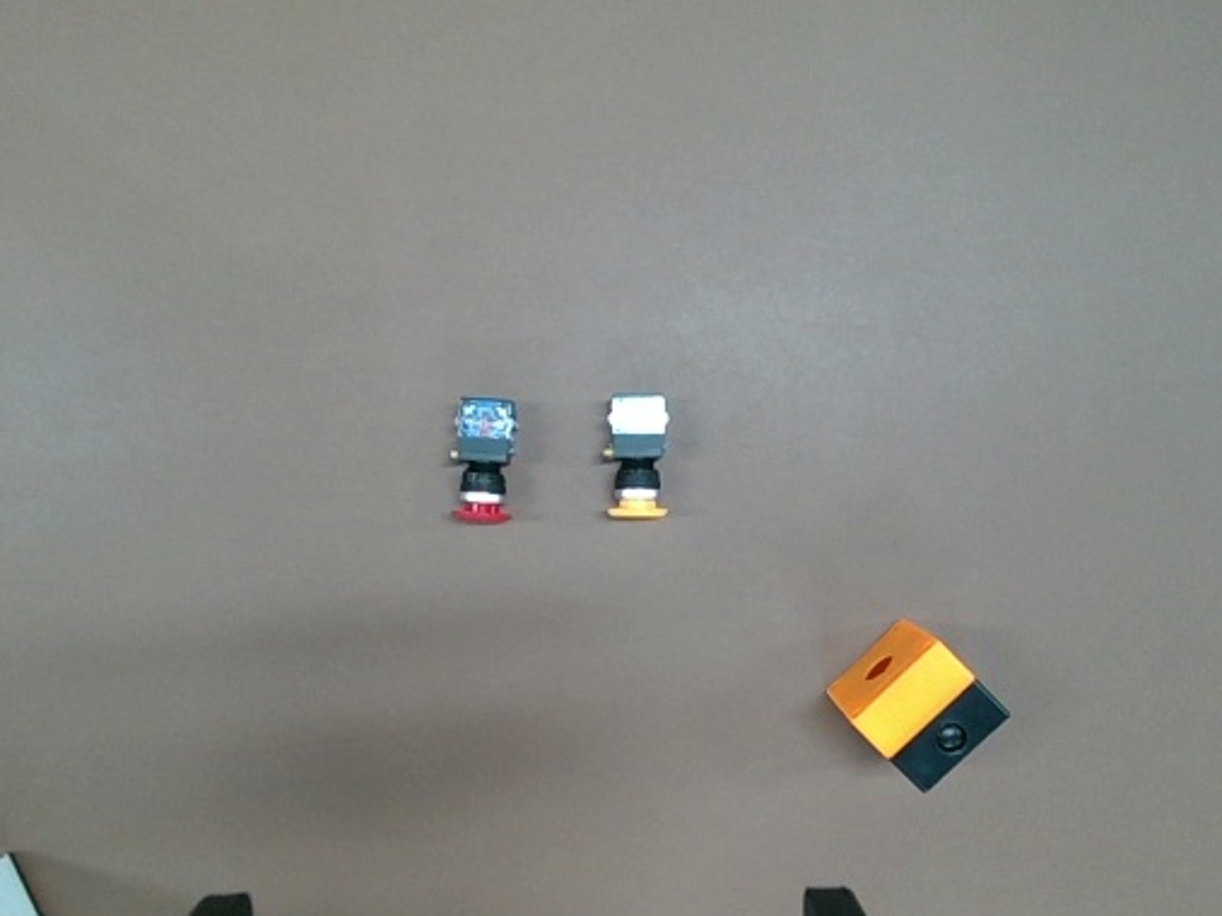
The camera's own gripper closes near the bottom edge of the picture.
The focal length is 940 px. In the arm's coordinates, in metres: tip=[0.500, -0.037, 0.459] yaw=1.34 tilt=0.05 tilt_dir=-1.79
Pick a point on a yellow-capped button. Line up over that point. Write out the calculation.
Yellow-capped button: pixel (635, 454)
Spot straight below the gripper: (606, 576)
Offset right in the picture ≈ 0.020 m
Offset up in the picture ≈ 0.081 m
Picture right, in the arm's axes = (cos(yaw), sin(yaw)) = (cos(1.34), sin(1.34)) = (0.229, 0.973)
Picture up, in the arm's axes = (-sin(yaw), cos(yaw)) = (-0.973, 0.229)
Move = offset right · picture right + offset up · picture up = 0.020 · (0.229, 0.973) + 0.081 · (-0.973, 0.229) = (-0.074, 0.038) m
Target = tip + move = (0.500, -0.037) + (-0.074, 0.038) = (0.426, 0.001) m
Distance to move = √((-0.074)² + 0.038²) = 0.083 m
Lined up before moving (within 0.02 m)? 0.083 ≥ 0.02, so no
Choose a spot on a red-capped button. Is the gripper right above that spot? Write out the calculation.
Red-capped button: pixel (480, 456)
Spot straight below the gripper: (606, 576)
Offset right in the picture ≈ -0.076 m
Offset up in the picture ≈ 0.081 m
Picture right, in the arm's axes = (cos(yaw), sin(yaw)) = (cos(1.34), sin(1.34)) = (0.229, 0.973)
Picture up, in the arm's axes = (-sin(yaw), cos(yaw)) = (-0.973, 0.229)
Move = offset right · picture right + offset up · picture up = -0.076 · (0.229, 0.973) + 0.081 · (-0.973, 0.229) = (-0.096, -0.055) m
Target = tip + move = (0.500, -0.037) + (-0.096, -0.055) = (0.404, -0.092) m
Distance to move = √((-0.096)² + (-0.055)²) = 0.111 m
Lined up (within 0.02 m)? 0.111 ≥ 0.02, so no
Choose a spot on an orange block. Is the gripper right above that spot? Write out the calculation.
Orange block: pixel (917, 707)
Spot straight below the gripper: (606, 576)
Offset right in the picture ≈ 0.186 m
Offset up in the picture ≈ -0.070 m
Picture right, in the arm's axes = (cos(yaw), sin(yaw)) = (cos(1.34), sin(1.34)) = (0.229, 0.973)
Picture up, in the arm's axes = (-sin(yaw), cos(yaw)) = (-0.973, 0.229)
Move = offset right · picture right + offset up · picture up = 0.186 · (0.229, 0.973) + (-0.070) · (-0.973, 0.229) = (0.111, 0.165) m
Target = tip + move = (0.500, -0.037) + (0.111, 0.165) = (0.611, 0.128) m
Distance to move = √(0.111² + 0.165²) = 0.199 m
Lined up (within 0.02 m)? 0.199 ≥ 0.02, so no
